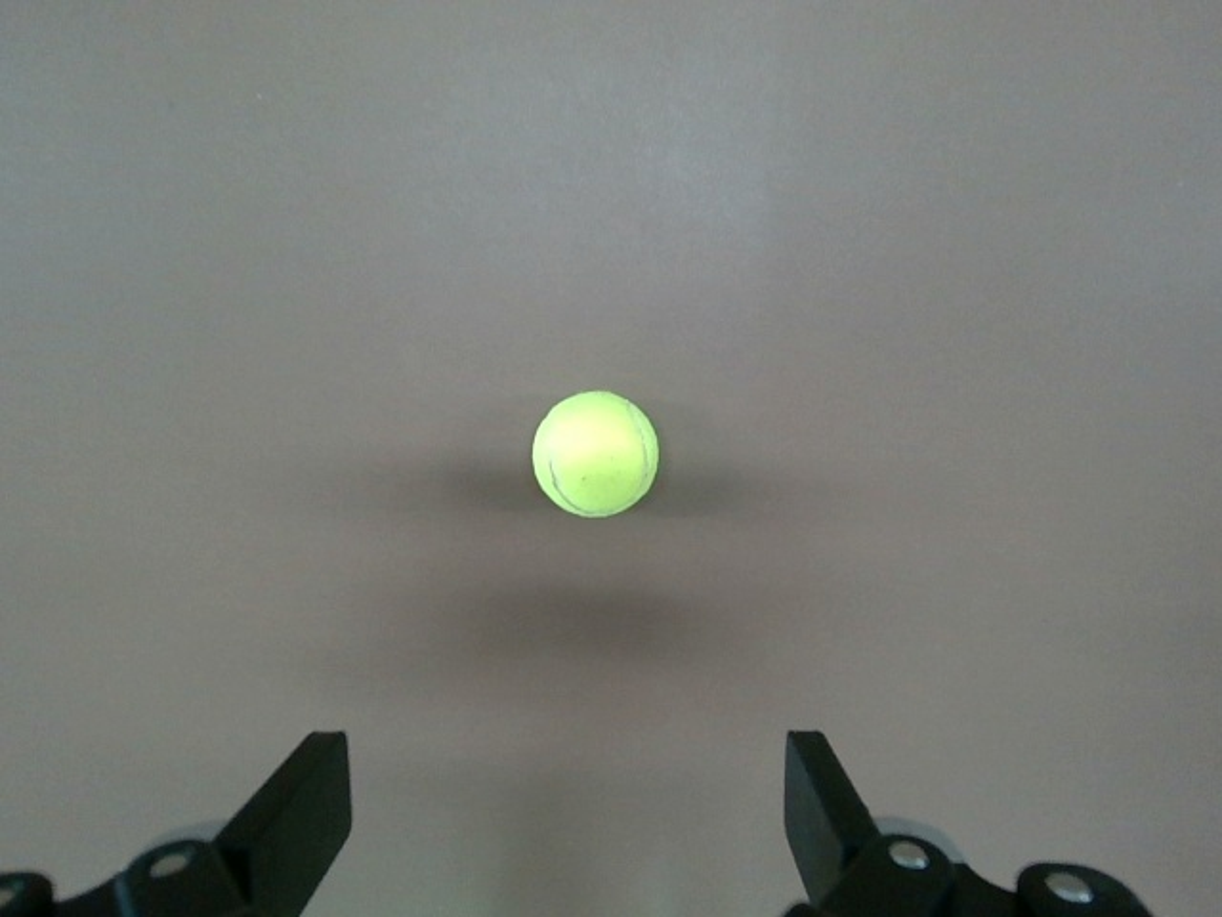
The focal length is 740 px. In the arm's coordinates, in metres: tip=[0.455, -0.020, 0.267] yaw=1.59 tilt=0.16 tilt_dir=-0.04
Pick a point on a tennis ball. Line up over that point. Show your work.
Tennis ball: at (596, 444)
Spot straight below the gripper: (600, 484)
Gap right in the picture: about -0.002 m
Gap up in the picture: about 0.021 m
Picture right, in the arm's axes = (cos(yaw), sin(yaw)) = (cos(1.59), sin(1.59)) = (-0.019, 1.000)
Picture up, in the arm's axes = (-sin(yaw), cos(yaw)) = (-1.000, -0.019)
Move = gap right * picture right + gap up * picture up = -0.002 * (-0.019, 1.000) + 0.021 * (-1.000, -0.019) = (-0.021, -0.002) m
Goal = tip + move = (0.455, -0.020) + (-0.021, -0.002) = (0.434, -0.022) m
Distance to move = sqrt((-0.021)^2 + (-0.002)^2) = 0.021 m
Lined up before moving (within 0.02 m)? 0.021 >= 0.02, so no
